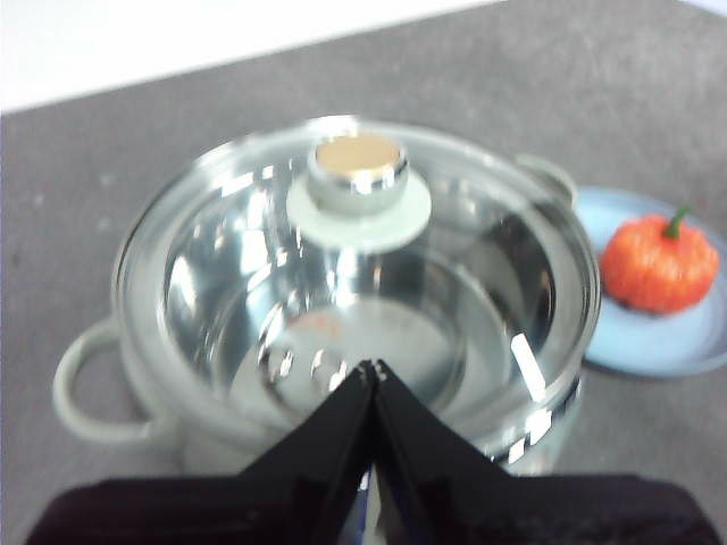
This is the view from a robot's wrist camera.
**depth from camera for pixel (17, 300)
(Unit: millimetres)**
Around 427 millimeters.

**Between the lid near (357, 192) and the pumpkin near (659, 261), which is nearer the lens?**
The lid is in front.

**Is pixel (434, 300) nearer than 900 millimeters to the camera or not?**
Yes.

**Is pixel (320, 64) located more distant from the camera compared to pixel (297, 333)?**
Yes.

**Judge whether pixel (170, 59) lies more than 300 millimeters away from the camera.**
Yes.

